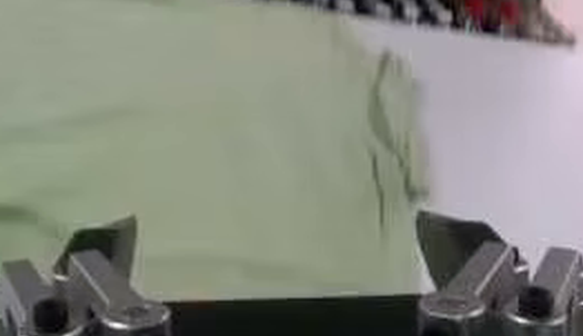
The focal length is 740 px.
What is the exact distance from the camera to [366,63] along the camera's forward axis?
58.3 centimetres

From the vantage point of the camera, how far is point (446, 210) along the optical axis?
16.02 inches

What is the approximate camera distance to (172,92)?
0.471m

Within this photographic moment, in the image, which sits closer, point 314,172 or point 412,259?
point 412,259

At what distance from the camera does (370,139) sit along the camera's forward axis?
1.523 ft

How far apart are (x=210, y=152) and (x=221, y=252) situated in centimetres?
9.2

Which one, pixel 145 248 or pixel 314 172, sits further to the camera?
pixel 314 172

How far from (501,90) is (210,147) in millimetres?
280

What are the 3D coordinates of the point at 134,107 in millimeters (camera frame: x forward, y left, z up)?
(443, 94, 37)

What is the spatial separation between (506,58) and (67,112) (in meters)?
0.410

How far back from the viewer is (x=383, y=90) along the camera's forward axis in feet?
1.760

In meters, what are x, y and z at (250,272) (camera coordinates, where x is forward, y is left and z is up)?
(0.326, 0.018, -0.045)

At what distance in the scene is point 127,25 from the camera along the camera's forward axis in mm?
557

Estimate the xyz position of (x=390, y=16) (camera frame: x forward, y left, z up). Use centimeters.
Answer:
(153.2, -20.8, 31.8)

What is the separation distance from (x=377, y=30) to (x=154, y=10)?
20.5cm

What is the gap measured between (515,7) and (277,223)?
1367mm

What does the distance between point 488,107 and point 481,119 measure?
0.025 m

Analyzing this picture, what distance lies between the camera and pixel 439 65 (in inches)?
24.16

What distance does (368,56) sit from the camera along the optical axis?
1.969 ft

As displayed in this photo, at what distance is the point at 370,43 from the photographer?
2.086 ft
